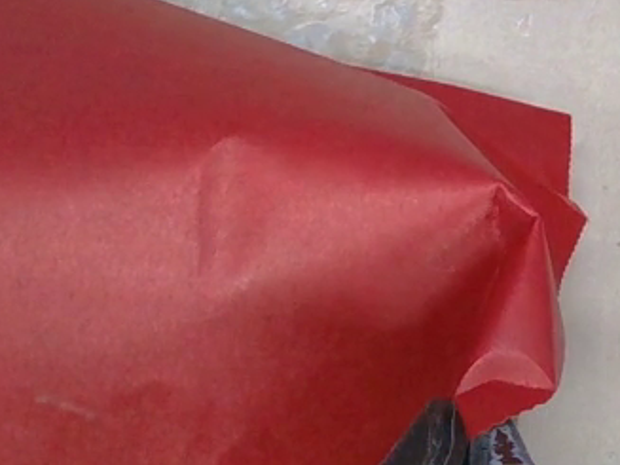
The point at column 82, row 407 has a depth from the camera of 0.277 metres.
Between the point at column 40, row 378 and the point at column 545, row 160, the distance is 0.184 metres.
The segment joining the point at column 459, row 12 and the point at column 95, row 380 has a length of 0.184 metres.
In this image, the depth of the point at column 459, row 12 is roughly 0.316 metres.
